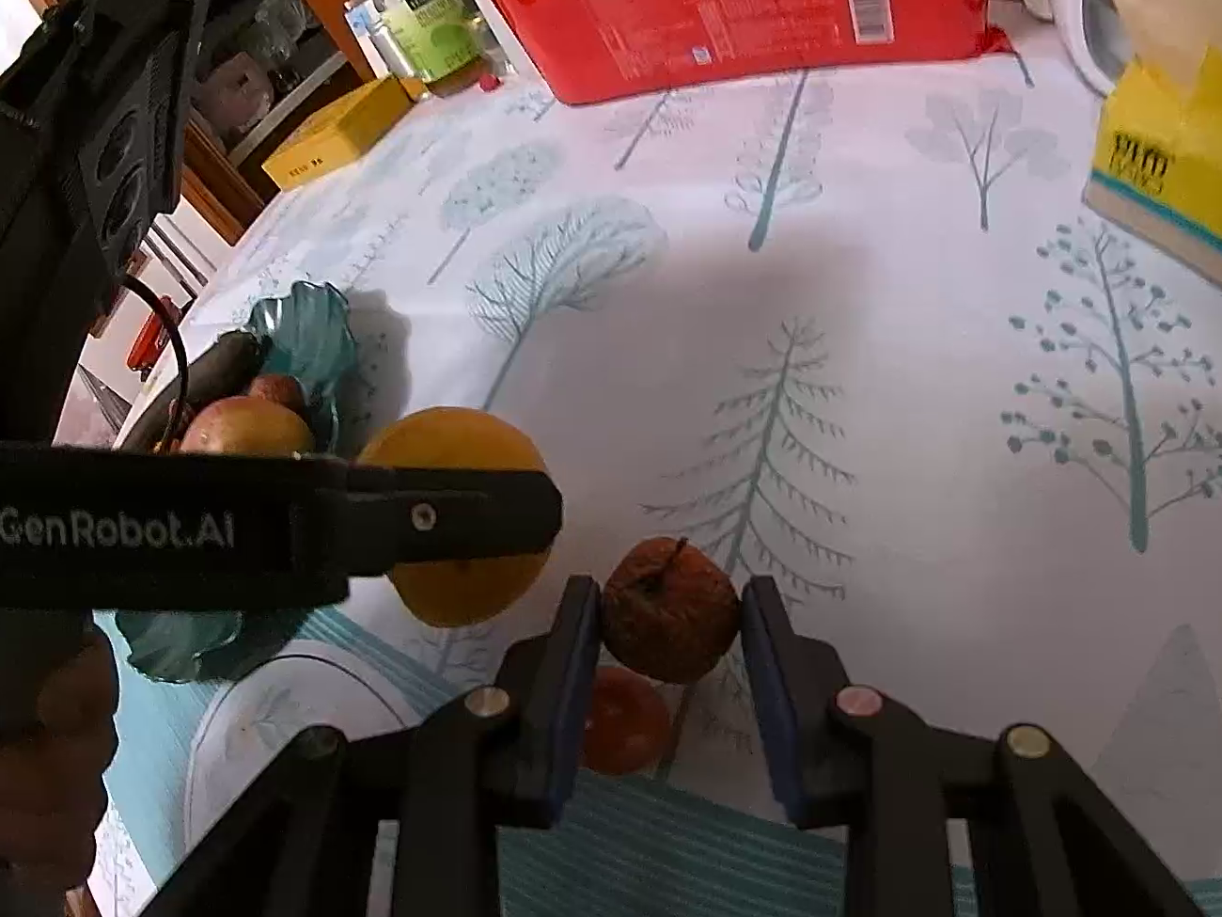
If a vertical crop line were drawn between the small wrinkled red fruit seen at column 628, row 726 and the yellow fruit seen at column 236, row 425, which side, right or left, should you keep to retain the yellow fruit seen at column 236, row 425?
=> left
Would the centre of the photo get closer to the plate seen at column 309, row 684 if the plate seen at column 309, row 684 were nudged slightly rightward?
=> yes
Would it be correct to say the small wrinkled brown-red fruit seen at column 669, row 620 sits farther from the lens than the yellow fruit seen at column 236, row 425?
=> no
If a laser dot intended for the small wrinkled red fruit seen at column 628, row 726 fell on the yellow fruit seen at column 236, row 425, would the dot be off to the right or left of where it should be?
=> left
If you read the image row by row starting at the top edge, which of the yellow fruit seen at column 236, row 425 or the small wrinkled brown-red fruit seen at column 669, row 620 comes up first?
=> the yellow fruit
